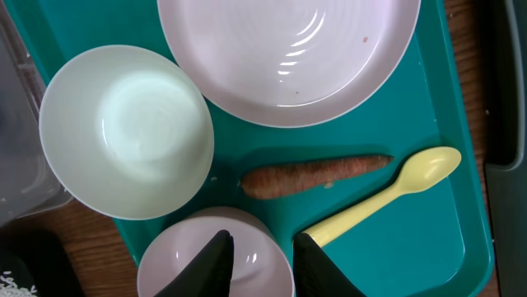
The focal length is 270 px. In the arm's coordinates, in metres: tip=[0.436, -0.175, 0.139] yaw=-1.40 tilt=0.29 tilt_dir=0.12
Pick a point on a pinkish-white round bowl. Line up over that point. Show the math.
Pinkish-white round bowl: at (262, 275)
Where the gripper would land: (261, 166)
Offset right in the image ~ 0.002 m
Offset up in the image ~ -0.104 m
Image right, in the arm's axes = (cos(yaw), sin(yaw)) = (cos(-1.40), sin(-1.40)) = (0.170, -0.985)
Image up, in the arm's axes = (-sin(yaw), cos(yaw)) = (0.985, 0.170)
Move = offset right * image right + offset up * image up = 0.002 * (0.170, -0.985) + (-0.104) * (0.985, 0.170) = (-0.102, -0.020) m
Goal = tip + move = (0.436, -0.175) + (-0.102, -0.020) = (0.334, -0.195) m
Distance to move = sqrt((-0.102)**2 + (-0.020)**2) = 0.104 m
Lined up already (within 0.02 m)? 0.104 >= 0.02, so no
